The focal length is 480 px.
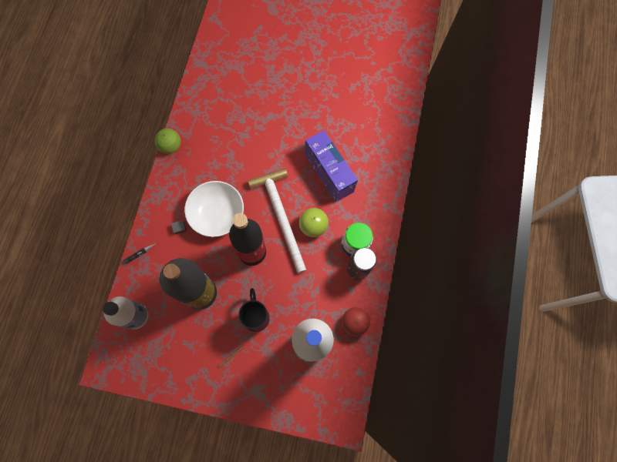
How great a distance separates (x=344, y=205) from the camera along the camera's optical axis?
1.344 m

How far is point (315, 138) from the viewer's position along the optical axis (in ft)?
4.242

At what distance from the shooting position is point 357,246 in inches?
47.70

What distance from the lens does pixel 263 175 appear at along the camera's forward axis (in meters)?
1.335

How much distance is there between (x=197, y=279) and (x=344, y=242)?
15.73 inches

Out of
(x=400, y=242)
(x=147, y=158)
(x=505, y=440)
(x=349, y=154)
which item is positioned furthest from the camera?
(x=147, y=158)

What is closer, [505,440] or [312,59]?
[505,440]

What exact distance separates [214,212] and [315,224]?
0.944ft

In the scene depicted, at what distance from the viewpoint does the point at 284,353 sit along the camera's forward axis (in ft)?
4.046

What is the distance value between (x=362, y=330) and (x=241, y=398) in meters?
0.346

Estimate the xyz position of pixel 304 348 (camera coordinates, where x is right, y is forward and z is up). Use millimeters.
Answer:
(-9, 980, -239)

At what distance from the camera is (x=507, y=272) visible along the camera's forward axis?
0.784m

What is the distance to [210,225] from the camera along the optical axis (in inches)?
51.72

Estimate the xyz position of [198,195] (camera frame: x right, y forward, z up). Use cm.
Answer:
(-30.0, 131.4, 9.6)

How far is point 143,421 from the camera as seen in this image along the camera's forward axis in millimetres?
1864

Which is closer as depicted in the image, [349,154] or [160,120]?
[349,154]

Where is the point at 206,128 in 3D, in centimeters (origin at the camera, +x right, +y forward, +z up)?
(-29.6, 139.6, 29.8)

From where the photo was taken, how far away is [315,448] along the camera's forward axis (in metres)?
1.855

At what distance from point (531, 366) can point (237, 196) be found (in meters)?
1.429

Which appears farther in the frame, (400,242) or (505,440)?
(400,242)

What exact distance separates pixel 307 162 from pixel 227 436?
1141 millimetres

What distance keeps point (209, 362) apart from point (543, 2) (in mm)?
1077

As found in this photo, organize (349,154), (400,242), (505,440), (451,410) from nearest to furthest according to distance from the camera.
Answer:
(505,440)
(451,410)
(349,154)
(400,242)
